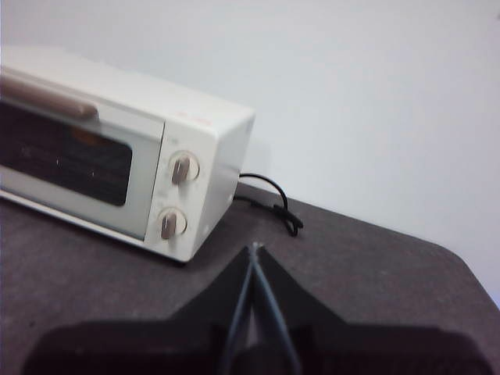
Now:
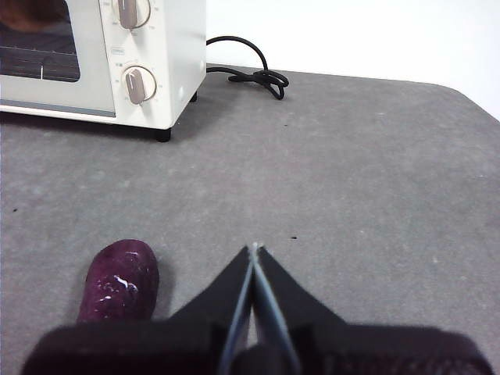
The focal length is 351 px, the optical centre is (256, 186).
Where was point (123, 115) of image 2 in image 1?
[151, 242]
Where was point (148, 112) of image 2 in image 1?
[173, 245]
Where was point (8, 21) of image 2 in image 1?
[79, 149]
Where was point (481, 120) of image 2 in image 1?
[478, 300]
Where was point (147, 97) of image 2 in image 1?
[176, 233]
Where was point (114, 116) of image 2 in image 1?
[143, 240]
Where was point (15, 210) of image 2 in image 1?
[31, 325]
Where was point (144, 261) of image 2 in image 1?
out of view
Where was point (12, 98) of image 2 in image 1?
[60, 205]
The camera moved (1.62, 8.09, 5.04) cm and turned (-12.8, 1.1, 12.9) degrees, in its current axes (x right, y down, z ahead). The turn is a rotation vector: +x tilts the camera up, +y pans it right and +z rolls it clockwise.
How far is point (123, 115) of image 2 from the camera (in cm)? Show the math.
Same point in image 1: (151, 242)
Lens distortion: small
Corrected for the turn = (151, 242) rotated by (12.8, -1.1, -12.9) degrees = (152, 186)
Shift in y = 186 − 115 = 71 px
Pixels from centre = 186 − 186 = 0 px
Depth = (focal length × move down − pixels from centre × move ahead) / shift = (351 × 8.09 − 0 × 5.04) / 71 = (2839.59 − 0) / 71 = 2839.59 / 71 = 40.0 cm
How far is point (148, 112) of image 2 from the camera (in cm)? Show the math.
Same point in image 1: (173, 245)
Lens distortion: small
Corrected for the turn = (173, 245) rotated by (12.8, -1.1, -12.9) degrees = (174, 184)
Shift in y = 184 − 112 = 72 px
Pixels from centre = 184 − 186 = -2 px
Depth = (focal length × move down − pixels from centre × move ahead) / shift = (351 × 8.09 − (-2) × 5.04) / 72 = (2839.59 − (-10.08)) / 72 = 2849.67 / 72 = 39.6 cm
